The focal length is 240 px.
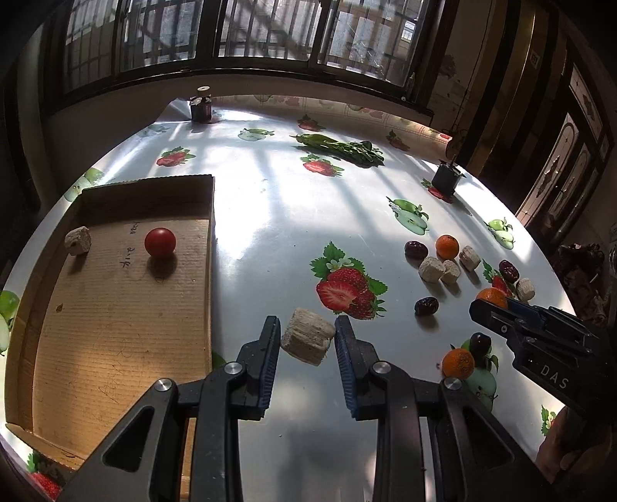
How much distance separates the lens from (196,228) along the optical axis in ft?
0.78

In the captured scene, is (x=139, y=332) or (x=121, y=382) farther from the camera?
(x=139, y=332)

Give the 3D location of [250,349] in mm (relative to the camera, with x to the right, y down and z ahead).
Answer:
(-22, 36, 88)

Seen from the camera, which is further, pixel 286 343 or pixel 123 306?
pixel 123 306

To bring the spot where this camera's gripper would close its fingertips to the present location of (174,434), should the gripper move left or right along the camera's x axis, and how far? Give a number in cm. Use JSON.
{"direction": "left", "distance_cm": 3.9}

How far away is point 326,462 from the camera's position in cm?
11.7

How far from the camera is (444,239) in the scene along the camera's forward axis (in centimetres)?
27.7

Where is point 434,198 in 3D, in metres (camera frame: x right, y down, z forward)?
(0.252, -0.122, 0.412)

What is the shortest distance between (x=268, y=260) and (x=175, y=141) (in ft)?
1.28

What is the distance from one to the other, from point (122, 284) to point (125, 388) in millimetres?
98

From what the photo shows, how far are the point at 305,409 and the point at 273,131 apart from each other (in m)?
0.54

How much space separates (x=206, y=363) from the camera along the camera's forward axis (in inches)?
5.75

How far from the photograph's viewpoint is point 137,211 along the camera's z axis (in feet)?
0.78

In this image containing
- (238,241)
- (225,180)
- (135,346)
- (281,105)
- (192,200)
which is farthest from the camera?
(281,105)

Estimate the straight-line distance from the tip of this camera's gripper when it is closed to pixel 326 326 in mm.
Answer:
22

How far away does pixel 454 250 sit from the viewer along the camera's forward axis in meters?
0.27

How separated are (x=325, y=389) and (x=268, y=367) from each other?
0.319 ft

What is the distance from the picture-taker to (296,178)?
34.5 cm

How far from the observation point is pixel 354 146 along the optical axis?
44.4 cm

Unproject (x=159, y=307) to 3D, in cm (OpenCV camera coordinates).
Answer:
(-12.2, 3.9, 16.7)

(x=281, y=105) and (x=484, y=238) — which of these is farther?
(x=281, y=105)

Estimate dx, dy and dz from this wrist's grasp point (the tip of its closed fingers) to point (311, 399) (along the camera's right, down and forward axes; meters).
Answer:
(0.003, 0.064, 0.018)

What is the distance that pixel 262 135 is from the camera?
461mm

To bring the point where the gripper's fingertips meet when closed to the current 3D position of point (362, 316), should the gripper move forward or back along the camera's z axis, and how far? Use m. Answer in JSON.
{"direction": "forward", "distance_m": 0.074}

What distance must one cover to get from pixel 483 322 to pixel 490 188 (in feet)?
4.95

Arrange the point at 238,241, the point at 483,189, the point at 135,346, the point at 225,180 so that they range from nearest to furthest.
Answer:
the point at 135,346 < the point at 238,241 < the point at 225,180 < the point at 483,189

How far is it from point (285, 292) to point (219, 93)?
1243 mm
